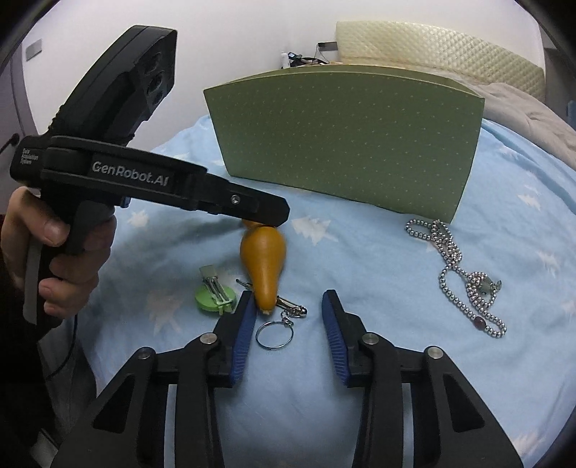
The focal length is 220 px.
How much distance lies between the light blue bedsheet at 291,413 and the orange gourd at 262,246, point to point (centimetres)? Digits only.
9.0
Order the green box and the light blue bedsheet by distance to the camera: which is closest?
light blue bedsheet
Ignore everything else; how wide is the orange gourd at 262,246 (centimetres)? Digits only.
2.2
